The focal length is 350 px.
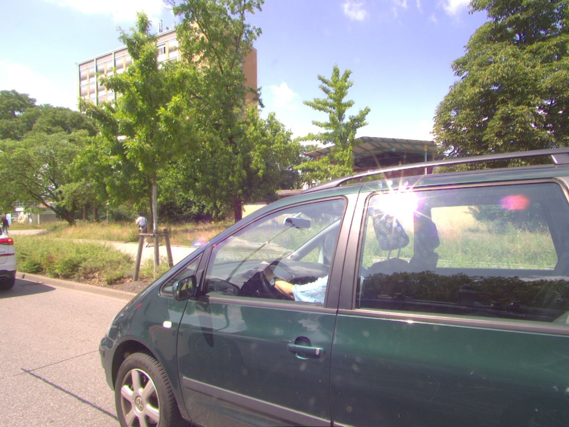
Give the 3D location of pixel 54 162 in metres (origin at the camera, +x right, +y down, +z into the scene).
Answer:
(-20.13, -4.26, 32.10)

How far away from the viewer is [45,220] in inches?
1851

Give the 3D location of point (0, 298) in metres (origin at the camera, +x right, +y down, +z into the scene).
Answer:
(-5.65, 1.64, 7.30)

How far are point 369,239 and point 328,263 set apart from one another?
1.85 metres

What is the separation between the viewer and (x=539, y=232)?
1.28 m

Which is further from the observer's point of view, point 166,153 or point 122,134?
point 166,153

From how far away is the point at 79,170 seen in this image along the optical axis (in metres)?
18.4

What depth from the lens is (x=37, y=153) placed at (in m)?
30.0

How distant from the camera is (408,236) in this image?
1706 millimetres

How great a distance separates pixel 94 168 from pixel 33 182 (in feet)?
47.3

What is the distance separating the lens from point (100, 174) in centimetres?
1909

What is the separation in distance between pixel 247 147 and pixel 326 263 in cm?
1969

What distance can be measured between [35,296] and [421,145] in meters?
39.4

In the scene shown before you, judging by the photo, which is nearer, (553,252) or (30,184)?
(553,252)

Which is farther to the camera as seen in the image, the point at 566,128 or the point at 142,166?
the point at 566,128

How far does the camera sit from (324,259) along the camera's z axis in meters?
3.40

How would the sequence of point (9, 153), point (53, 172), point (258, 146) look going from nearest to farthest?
point (258, 146) → point (9, 153) → point (53, 172)

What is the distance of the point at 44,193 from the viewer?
31.4m

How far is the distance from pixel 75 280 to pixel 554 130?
17.6 meters

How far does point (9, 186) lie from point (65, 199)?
652cm

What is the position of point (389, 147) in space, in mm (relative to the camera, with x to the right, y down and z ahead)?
(14429, -8643, 47098)

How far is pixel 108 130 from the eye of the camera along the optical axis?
744 centimetres

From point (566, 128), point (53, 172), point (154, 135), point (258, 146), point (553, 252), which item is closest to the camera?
point (553, 252)
